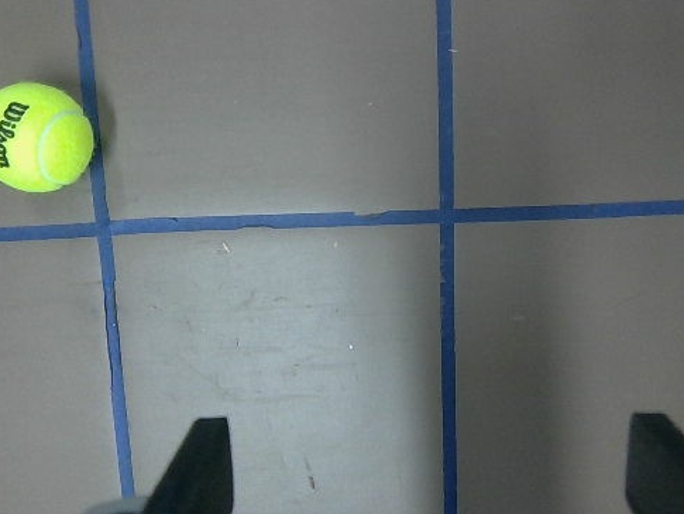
[request] Guess how far point [312, 287] is from the lens.
[reply] 46.3 centimetres.
[request] Range to point [477, 332]?
[reply] 45.9 centimetres.
[request] I want to know how far point [343, 336] is from the camera.
[reply] 46.6 centimetres.
[request] Camera-to-point [365, 319] range?
[reply] 46.3 centimetres.
[request] i need the depth for point [90, 38]
[reply] 44.9 centimetres.
[request] Measure the straight-line distance from point [90, 38] to point [477, 332].
[reply] 32.7 centimetres.
